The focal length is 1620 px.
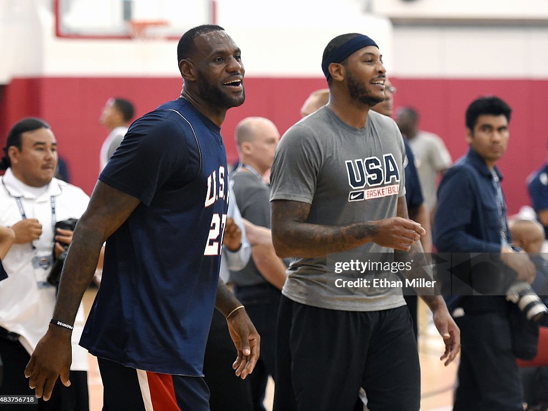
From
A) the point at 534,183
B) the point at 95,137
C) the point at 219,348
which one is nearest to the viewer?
the point at 219,348

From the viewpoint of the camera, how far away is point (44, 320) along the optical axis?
8.22 meters

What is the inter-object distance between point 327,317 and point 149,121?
1.72 metres

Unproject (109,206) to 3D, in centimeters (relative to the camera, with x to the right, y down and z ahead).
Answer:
(-52, 0, 511)

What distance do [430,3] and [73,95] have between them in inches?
229

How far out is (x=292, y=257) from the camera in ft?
21.6

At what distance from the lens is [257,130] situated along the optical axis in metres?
10.0

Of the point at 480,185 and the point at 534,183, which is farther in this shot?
the point at 534,183

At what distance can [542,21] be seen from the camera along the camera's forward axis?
2565 centimetres

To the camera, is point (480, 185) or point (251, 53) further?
point (251, 53)

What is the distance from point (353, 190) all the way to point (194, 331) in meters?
1.35

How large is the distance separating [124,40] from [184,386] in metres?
18.0

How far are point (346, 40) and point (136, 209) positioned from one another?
194 cm

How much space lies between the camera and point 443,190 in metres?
8.94

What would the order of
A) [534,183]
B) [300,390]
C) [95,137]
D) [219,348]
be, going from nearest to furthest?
[300,390] → [219,348] → [534,183] → [95,137]

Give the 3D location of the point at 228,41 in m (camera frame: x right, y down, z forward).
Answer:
(-0.16, -0.59, 5.81)

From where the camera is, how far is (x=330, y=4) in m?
24.7

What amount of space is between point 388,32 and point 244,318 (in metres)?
18.2

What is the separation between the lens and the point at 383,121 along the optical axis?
7157mm

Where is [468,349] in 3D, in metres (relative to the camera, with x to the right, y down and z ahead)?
(1.04, 0.77, 8.67)

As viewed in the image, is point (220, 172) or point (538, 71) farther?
point (538, 71)

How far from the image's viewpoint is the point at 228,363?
816 centimetres

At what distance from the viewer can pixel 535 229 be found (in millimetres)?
9830
